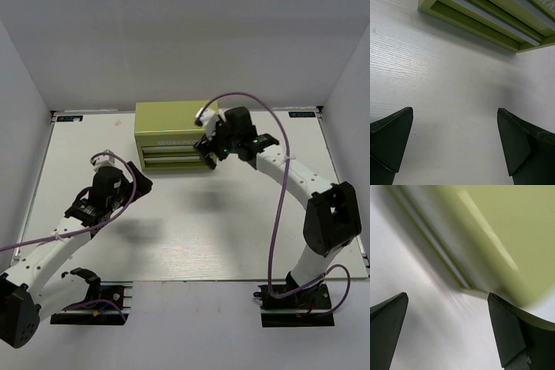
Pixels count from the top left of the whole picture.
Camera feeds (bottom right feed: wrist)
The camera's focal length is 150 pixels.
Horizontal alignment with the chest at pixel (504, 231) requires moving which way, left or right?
right
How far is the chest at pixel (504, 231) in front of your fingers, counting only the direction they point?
approx. 16 mm
